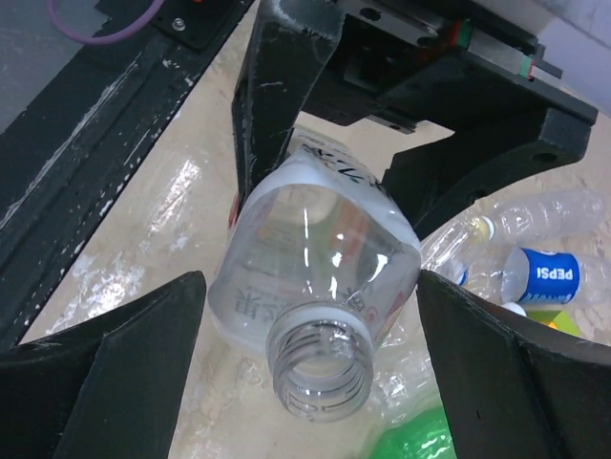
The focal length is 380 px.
Left or right of the gripper: the green bottle at (423, 439)?
right
Compute the depth of the green bottle at (423, 439) in camera coordinates. Report lengths in metres.
0.340
